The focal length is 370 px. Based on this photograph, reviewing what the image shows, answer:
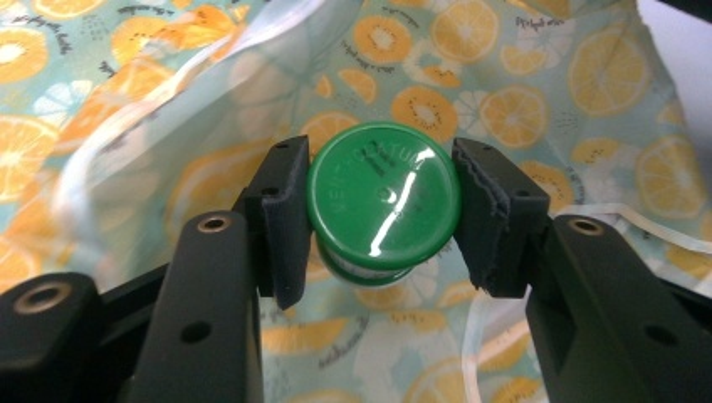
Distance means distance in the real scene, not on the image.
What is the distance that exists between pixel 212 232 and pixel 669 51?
41.5cm

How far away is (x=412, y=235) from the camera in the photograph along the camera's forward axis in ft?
0.270

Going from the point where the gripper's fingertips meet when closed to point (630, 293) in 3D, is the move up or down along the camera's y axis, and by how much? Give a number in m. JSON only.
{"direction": "down", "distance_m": 0.018}

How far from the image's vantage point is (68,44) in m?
0.226

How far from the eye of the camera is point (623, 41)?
8.23 inches

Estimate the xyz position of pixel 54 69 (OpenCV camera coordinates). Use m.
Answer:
(-0.184, -0.081, 0.221)

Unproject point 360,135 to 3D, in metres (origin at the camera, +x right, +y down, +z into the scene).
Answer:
(0.001, -0.017, 0.091)

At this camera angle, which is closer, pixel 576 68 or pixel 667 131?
pixel 667 131

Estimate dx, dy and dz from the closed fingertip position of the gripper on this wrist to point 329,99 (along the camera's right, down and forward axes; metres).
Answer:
(-0.023, -0.066, 0.145)

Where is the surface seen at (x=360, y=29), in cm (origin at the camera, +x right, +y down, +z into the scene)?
(0.3, -13.2, 27.9)

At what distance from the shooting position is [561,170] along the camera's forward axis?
9.92 inches

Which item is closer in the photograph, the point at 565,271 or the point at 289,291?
the point at 565,271

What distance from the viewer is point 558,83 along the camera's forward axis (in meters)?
0.247

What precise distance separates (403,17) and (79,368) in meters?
0.301

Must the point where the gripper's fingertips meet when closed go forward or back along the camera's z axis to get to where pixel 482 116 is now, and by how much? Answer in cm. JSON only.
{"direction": "forward", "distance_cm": 15.6}

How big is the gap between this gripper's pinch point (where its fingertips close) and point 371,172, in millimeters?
20

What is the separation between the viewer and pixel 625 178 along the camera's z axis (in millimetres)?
232

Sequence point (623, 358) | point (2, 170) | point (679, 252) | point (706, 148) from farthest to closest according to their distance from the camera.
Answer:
1. point (706, 148)
2. point (679, 252)
3. point (2, 170)
4. point (623, 358)

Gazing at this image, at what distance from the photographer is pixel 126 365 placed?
0.061 m

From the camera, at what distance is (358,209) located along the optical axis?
0.084 m

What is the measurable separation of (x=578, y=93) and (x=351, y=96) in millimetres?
150

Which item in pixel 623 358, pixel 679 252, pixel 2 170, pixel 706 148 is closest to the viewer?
pixel 623 358

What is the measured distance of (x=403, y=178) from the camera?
88 mm

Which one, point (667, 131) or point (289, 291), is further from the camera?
point (667, 131)

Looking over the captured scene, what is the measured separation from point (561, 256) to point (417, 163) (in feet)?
0.129

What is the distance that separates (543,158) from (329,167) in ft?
0.716

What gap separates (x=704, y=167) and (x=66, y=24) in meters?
0.461
